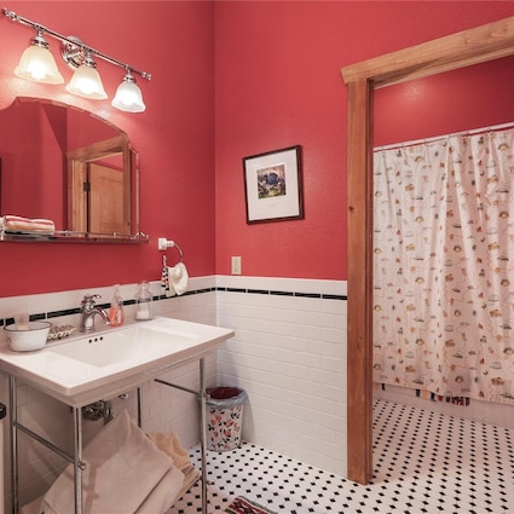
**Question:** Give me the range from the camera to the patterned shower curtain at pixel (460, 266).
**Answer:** 240.2 cm

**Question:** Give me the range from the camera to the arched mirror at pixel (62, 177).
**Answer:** 153.1 cm

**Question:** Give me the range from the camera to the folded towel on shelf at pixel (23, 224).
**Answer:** 138.2 cm

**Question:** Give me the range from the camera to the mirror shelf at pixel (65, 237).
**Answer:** 152.1 cm

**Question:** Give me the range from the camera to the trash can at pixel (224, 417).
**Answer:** 203.0 cm

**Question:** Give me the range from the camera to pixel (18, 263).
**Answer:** 142.0 cm

